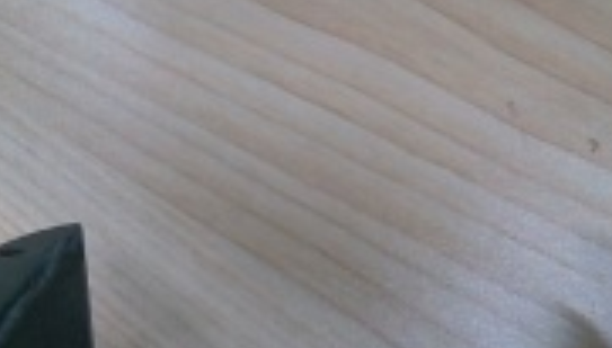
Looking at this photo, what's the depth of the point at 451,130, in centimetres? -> 12.7 centimetres.
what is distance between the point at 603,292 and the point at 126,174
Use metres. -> 0.078 metres.
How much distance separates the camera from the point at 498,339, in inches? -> 4.2 inches.
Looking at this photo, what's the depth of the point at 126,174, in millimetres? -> 121 millimetres.
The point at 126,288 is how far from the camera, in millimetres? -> 111 millimetres.
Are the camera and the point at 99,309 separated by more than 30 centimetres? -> No.
